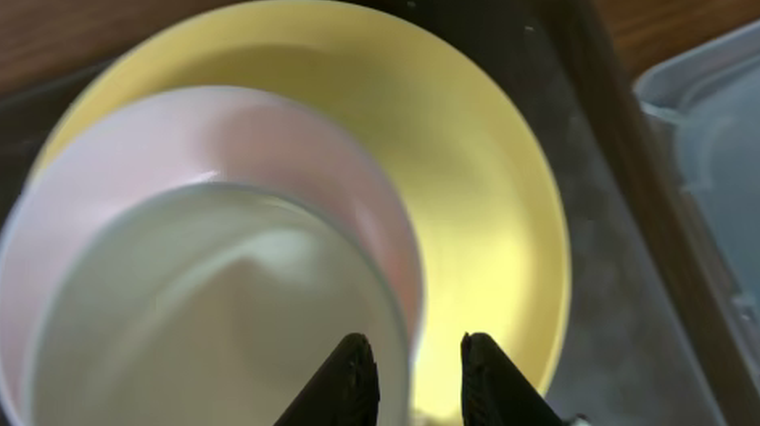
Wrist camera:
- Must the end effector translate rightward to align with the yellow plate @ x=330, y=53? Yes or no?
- no
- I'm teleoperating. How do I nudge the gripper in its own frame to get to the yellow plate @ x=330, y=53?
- 27 millimetres left / 30 millimetres up / 112 millimetres forward
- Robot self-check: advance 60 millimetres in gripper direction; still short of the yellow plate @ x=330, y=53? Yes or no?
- yes
